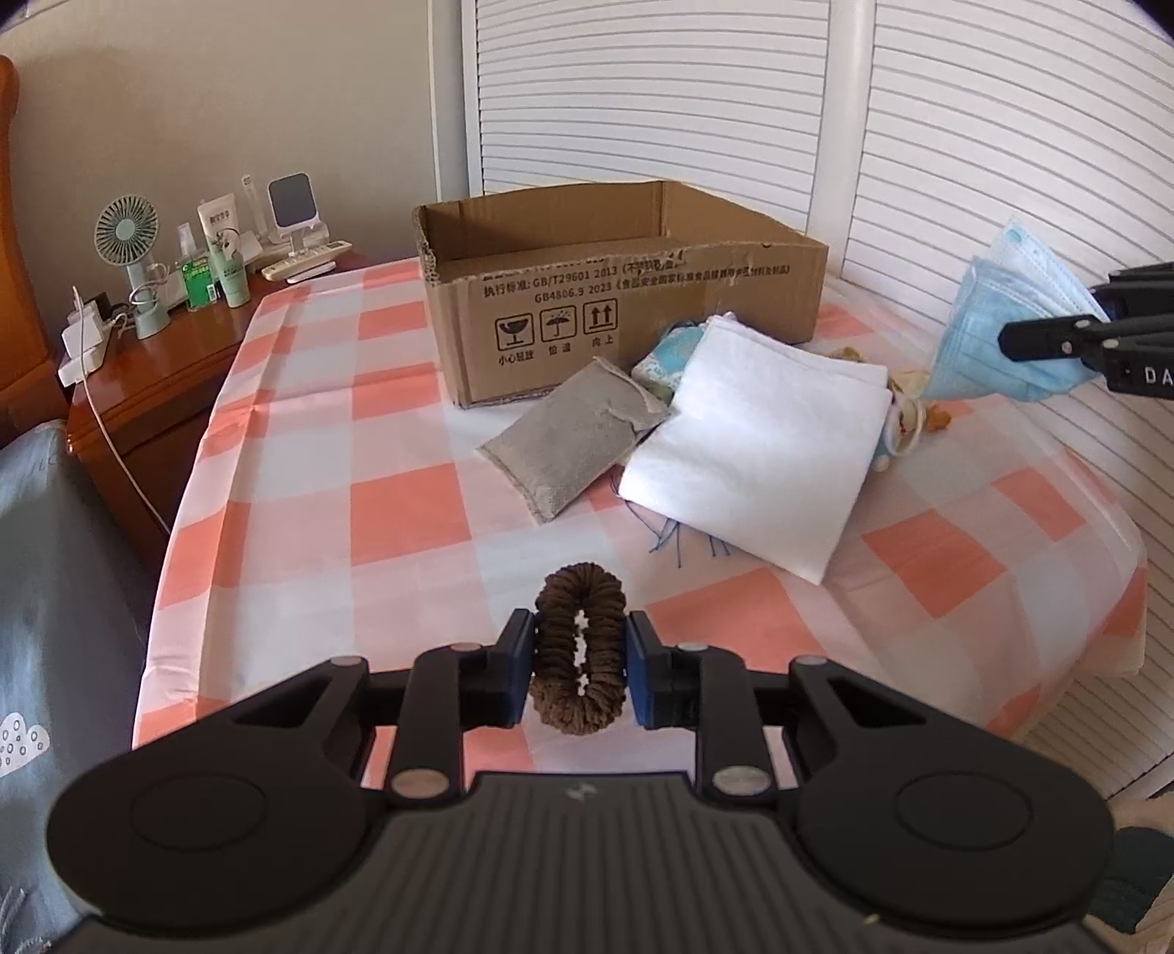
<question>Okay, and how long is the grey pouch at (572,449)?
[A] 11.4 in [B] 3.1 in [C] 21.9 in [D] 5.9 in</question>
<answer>B</answer>
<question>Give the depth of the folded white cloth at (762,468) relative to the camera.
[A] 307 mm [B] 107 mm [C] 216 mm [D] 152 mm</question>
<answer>C</answer>
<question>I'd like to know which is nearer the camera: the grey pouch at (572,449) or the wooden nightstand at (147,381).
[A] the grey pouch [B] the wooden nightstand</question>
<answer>A</answer>
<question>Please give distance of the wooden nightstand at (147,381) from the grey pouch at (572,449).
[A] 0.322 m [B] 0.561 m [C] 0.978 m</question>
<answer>B</answer>
